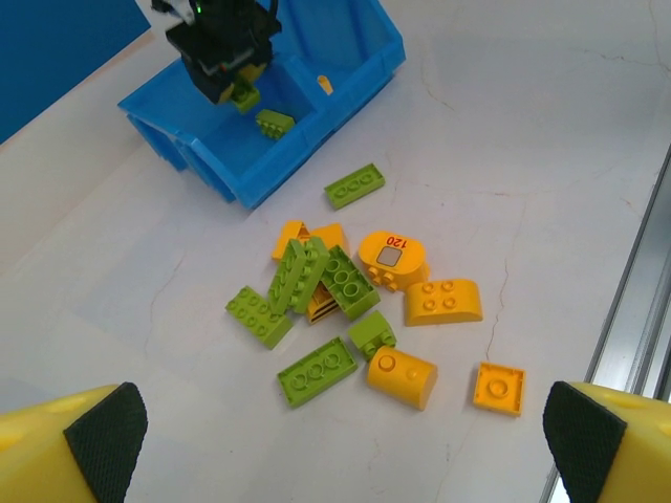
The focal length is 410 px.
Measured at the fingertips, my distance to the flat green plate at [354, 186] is 0.388 m.
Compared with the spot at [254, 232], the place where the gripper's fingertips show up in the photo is lower.
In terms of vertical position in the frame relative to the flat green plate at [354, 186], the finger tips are further down.
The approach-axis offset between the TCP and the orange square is 0.157 m.
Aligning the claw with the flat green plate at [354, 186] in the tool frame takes 0.017 m right and 0.064 m down.
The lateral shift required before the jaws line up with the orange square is 0.114 m right.
